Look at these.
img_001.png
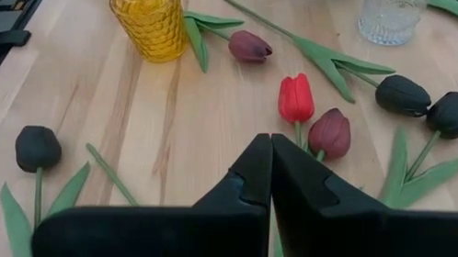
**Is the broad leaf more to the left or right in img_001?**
Left

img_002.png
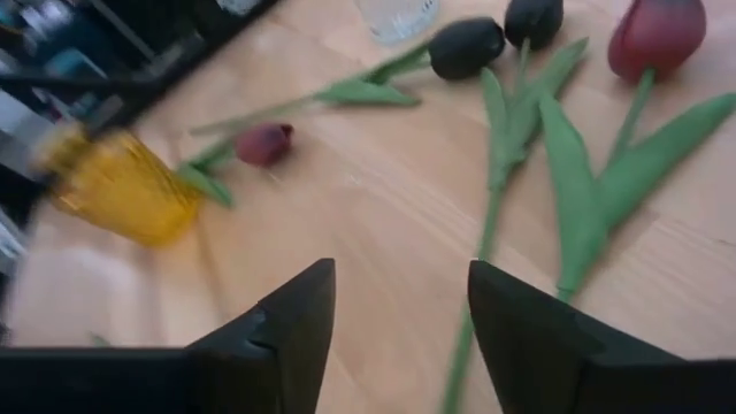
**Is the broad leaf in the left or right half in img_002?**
Right

